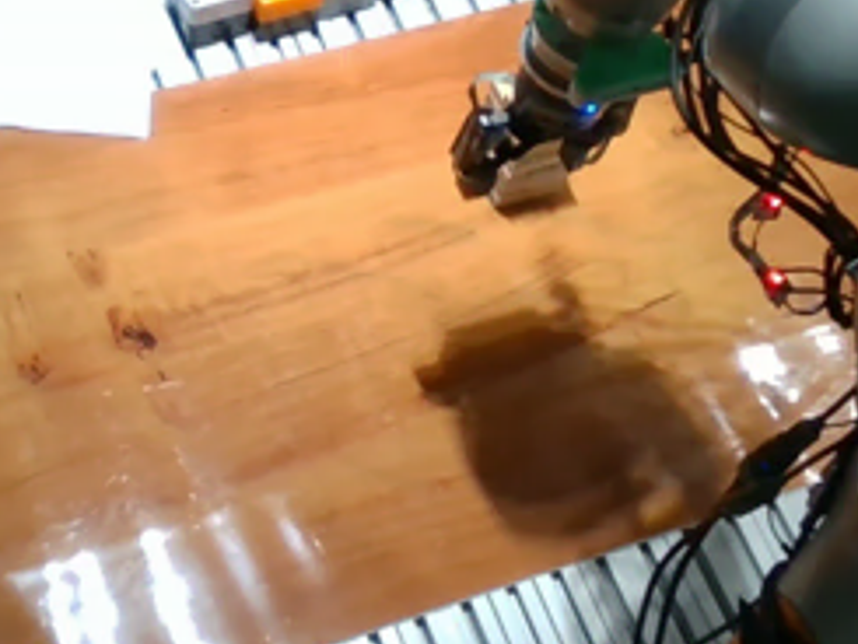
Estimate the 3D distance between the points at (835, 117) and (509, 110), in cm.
42.1
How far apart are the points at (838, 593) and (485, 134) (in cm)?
47.5
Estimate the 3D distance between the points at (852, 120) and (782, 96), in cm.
3.9
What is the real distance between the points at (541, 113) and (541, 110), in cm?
0.4
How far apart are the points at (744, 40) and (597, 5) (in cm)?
21.3
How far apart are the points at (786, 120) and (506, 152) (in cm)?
41.2
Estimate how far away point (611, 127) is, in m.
1.305
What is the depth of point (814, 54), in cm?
83.6
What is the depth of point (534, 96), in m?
1.205
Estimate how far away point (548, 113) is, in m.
1.208
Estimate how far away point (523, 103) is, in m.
1.222
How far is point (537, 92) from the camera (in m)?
1.200
